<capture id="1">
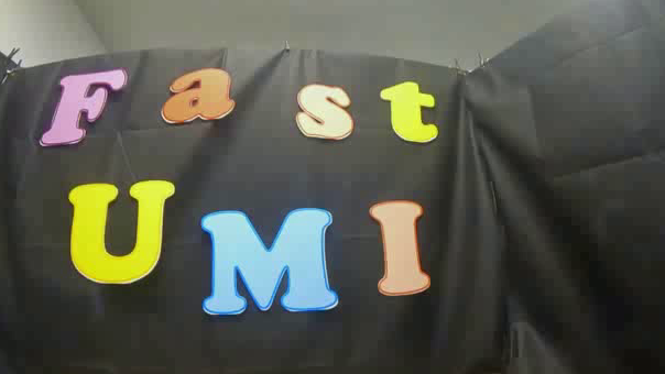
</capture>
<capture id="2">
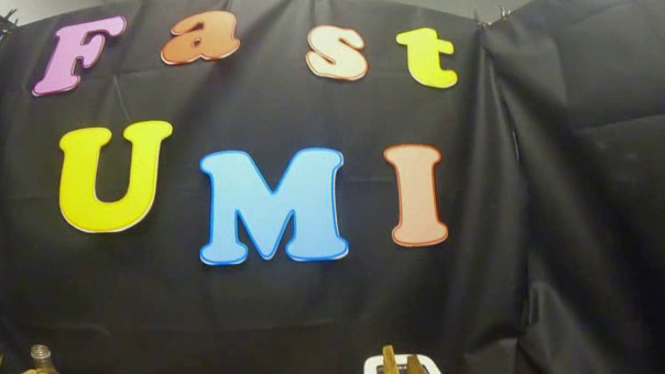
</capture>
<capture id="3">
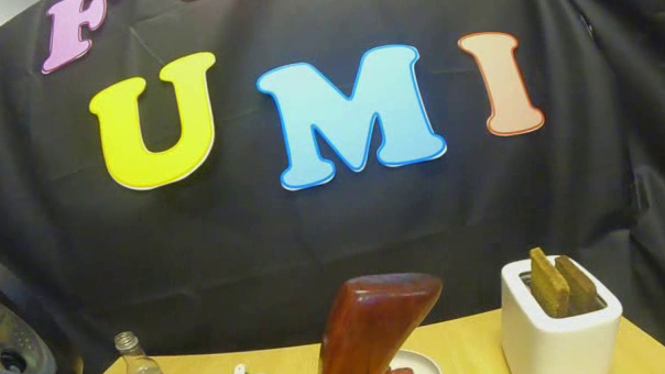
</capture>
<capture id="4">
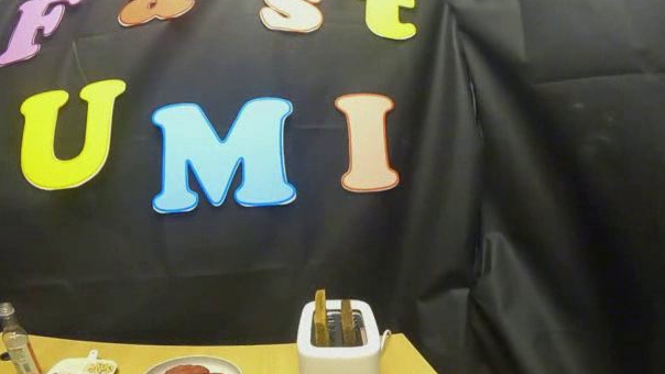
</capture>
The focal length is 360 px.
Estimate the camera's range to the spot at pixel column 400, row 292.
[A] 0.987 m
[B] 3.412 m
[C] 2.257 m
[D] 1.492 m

A

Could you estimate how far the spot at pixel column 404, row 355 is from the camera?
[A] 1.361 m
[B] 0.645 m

B

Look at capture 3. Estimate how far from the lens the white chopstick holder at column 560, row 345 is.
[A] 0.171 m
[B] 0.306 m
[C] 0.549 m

B

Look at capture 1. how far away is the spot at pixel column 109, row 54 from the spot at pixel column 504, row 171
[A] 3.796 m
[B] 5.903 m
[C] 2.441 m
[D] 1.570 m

D

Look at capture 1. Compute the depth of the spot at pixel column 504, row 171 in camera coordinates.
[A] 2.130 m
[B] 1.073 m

B

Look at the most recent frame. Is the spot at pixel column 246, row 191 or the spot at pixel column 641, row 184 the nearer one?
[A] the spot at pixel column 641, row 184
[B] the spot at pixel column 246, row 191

A

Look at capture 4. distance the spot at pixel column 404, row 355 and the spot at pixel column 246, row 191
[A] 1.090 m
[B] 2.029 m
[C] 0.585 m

C

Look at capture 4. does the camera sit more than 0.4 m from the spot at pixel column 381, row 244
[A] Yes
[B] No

A

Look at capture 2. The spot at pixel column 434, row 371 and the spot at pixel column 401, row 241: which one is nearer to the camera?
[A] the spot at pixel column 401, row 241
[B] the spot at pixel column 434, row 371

B

